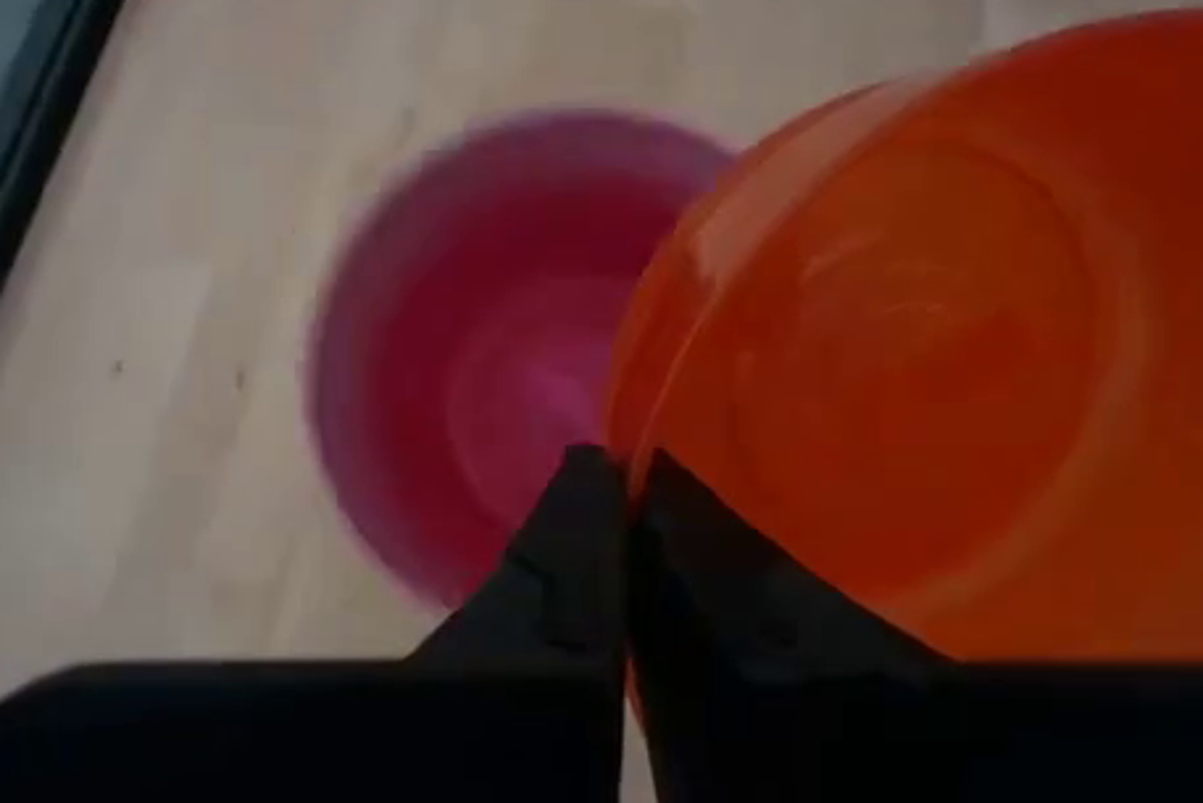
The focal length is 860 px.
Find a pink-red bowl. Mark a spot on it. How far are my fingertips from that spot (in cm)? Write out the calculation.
Where the fingertips would meet: at (632, 485), depth ≈ 11.0 cm
Pink-red bowl: at (469, 356), depth ≈ 29.6 cm
Ahead = object depth - fingertip depth = 29.6 - 11.0 = 18.6 cm
Right of the fingertips ≈ -3.9 cm
Down from the fingertips ≈ -1.2 cm
Straight-line distance = √(ahead² + right² + down²) = √(18.6² + (-3.9)² + (-1.2)²) = 19.0 cm
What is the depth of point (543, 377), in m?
0.30
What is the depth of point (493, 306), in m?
0.30
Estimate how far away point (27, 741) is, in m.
0.04
